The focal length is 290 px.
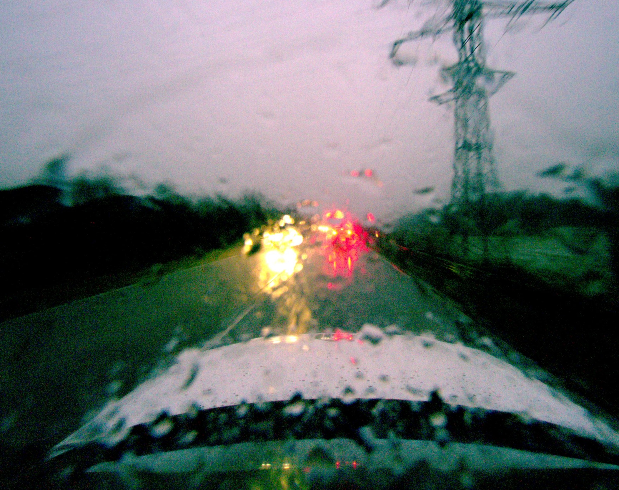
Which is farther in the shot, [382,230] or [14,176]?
[382,230]

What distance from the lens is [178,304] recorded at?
6202 millimetres

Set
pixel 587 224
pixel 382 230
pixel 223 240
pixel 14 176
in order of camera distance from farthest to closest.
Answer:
pixel 223 240 → pixel 382 230 → pixel 14 176 → pixel 587 224

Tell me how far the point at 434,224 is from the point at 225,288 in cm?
749

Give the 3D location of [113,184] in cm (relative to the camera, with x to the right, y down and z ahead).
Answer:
(-971, -306, 1500)

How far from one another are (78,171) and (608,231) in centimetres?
2033

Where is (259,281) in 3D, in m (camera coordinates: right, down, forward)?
(-1.41, 1.00, 8.43)

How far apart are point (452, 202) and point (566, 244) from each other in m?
21.7

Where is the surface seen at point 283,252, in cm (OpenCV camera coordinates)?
(-201, 58, 2320)

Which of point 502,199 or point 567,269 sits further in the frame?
point 502,199

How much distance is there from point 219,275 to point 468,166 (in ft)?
69.3

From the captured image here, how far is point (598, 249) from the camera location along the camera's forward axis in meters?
4.51

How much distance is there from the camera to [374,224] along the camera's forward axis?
87.1ft

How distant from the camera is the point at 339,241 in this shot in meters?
21.6

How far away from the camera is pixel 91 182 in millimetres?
15505

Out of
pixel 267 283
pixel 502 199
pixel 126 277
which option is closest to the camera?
pixel 502 199

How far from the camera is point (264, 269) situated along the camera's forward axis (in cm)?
1036

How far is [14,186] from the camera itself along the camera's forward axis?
35.5 ft

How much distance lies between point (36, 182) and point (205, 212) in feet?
50.9

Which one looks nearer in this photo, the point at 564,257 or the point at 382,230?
the point at 564,257

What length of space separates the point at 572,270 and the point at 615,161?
1976mm

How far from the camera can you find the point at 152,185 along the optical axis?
2016cm

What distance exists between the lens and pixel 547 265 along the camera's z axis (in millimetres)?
3972
